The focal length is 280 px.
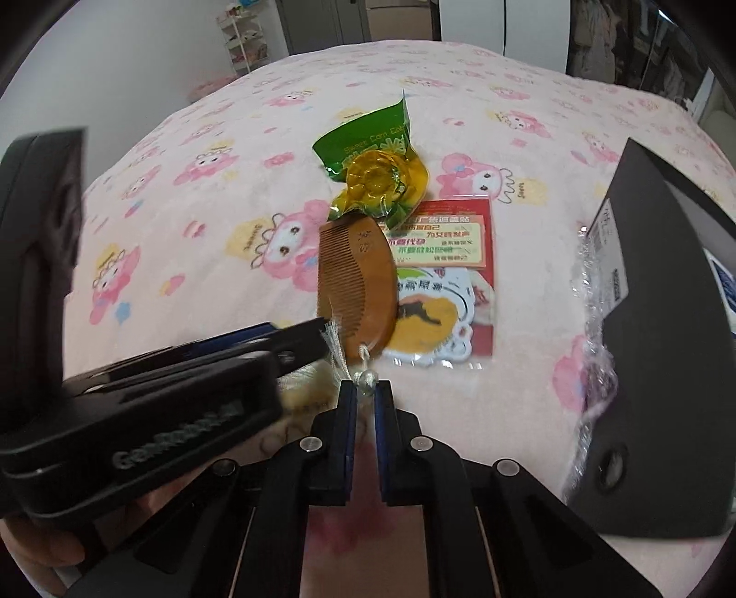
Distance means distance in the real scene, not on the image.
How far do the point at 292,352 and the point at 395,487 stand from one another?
6.6cm

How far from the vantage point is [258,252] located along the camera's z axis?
0.643 ft

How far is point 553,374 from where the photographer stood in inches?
5.02

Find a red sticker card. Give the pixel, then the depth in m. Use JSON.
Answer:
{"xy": [441, 280], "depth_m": 0.163}

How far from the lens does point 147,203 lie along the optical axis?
0.837ft

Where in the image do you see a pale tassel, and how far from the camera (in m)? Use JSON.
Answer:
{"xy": [333, 345], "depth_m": 0.139}

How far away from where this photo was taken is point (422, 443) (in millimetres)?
75

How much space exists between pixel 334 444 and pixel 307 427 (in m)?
0.059

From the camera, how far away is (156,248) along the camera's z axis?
0.209 metres

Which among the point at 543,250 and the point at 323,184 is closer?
the point at 543,250

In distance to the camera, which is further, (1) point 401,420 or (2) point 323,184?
(2) point 323,184

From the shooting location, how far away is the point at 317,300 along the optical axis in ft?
0.561

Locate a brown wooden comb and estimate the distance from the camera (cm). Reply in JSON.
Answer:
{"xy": [356, 275], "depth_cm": 17.3}

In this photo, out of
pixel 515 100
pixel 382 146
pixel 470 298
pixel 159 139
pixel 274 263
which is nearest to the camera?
pixel 470 298

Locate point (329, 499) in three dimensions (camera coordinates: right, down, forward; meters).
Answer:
(-0.009, 0.049, 0.063)

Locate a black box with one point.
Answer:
(663, 359)

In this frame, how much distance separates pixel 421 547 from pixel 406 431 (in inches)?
2.77

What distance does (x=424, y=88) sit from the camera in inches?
13.39

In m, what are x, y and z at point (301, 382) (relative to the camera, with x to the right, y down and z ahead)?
(-0.033, 0.036, 0.144)

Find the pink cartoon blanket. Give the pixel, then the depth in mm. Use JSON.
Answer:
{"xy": [183, 221], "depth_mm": 223}

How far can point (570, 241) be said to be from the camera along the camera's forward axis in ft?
0.571

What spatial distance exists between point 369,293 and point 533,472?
134mm
